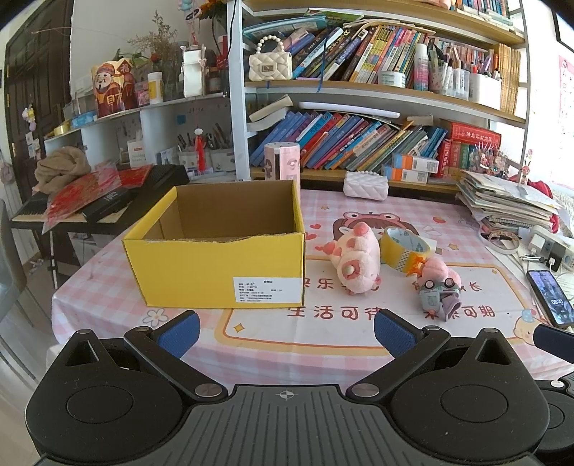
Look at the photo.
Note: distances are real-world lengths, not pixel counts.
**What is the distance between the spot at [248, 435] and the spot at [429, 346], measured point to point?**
6.6 cm.

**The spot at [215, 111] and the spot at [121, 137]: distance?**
56.5 cm.

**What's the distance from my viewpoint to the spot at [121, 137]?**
108.7 cm.

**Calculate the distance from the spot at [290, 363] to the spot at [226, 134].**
91.5 cm.

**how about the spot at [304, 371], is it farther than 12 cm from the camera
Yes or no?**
Yes.

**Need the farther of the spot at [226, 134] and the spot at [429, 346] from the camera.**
The spot at [226, 134].

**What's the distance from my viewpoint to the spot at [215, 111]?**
97.6 cm.

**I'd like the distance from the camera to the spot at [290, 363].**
29.0 cm.

